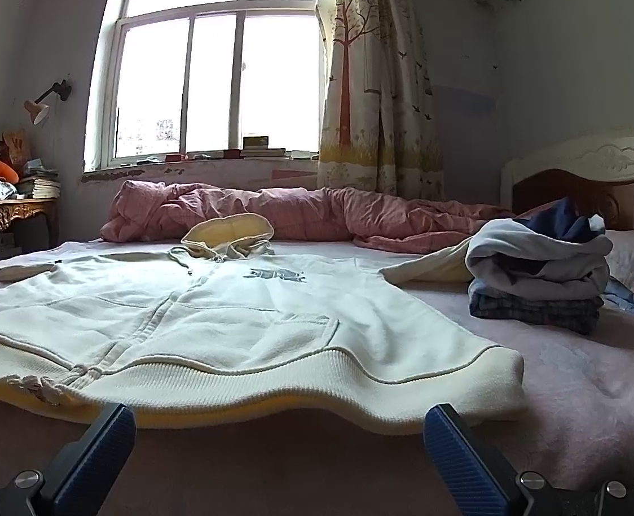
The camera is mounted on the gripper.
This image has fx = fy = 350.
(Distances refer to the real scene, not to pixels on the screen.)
distance from the spot at pixel (149, 389) to the spot at pixel (80, 144) is roughly 1.89 meters
The distance between the camera and the spot at pixel (286, 184) comes out to 1.58 meters.
The spot at pixel (136, 100) appears at a camera distance of 1.65 meters.
The depth of the spot at pixel (80, 144) is 1.47 meters.
The camera is separated from the spot at pixel (149, 389) by 0.15 meters.
